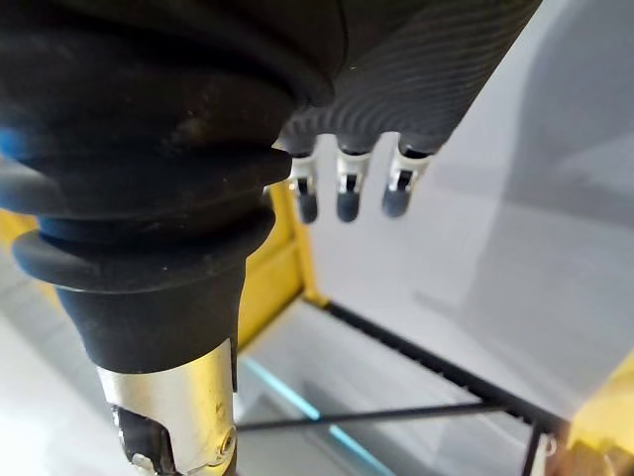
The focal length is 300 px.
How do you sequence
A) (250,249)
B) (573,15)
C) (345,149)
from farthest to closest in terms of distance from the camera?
(573,15)
(345,149)
(250,249)

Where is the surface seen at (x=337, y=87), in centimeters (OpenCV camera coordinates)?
(0.7, -4.5, 8.3)

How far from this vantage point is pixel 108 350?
7.4 centimetres

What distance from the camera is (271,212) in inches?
3.16

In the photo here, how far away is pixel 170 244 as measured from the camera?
6.3 centimetres

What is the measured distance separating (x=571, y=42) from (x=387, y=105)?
2.171 ft

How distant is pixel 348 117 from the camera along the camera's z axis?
0.102m

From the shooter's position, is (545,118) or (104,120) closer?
(104,120)

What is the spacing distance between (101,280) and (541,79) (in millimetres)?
760

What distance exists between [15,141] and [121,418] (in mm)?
78

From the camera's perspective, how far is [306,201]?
0.607ft

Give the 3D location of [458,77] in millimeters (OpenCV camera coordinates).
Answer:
(39, -46, 80)

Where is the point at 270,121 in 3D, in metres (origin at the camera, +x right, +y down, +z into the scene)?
(-0.008, -0.028, 0.064)

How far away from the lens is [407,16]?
61mm

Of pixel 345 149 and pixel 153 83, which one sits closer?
pixel 153 83

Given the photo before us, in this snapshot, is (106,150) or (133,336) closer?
(106,150)

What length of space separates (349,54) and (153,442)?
11.7 centimetres

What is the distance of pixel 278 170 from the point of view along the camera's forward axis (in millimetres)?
71

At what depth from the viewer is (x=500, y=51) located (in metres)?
0.074

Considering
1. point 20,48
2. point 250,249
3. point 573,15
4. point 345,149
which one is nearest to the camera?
point 20,48

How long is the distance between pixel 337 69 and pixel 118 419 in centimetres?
11.1

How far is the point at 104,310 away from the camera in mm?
69
